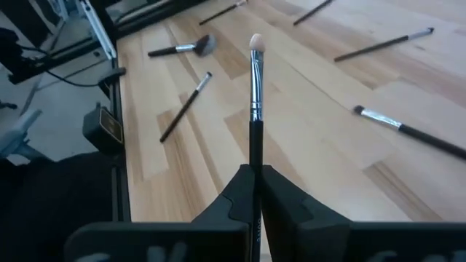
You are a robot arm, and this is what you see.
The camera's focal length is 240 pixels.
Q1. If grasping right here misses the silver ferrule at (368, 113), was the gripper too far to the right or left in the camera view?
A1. left

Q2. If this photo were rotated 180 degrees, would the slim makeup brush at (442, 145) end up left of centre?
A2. yes

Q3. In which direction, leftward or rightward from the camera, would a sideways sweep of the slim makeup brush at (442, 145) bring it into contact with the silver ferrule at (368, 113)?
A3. leftward

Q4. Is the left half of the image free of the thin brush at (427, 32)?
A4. yes

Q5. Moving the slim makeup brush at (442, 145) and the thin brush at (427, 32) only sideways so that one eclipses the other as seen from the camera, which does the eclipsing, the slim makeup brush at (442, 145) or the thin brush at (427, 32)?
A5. the slim makeup brush

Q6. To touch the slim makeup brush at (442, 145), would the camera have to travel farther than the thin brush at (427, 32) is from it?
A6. no

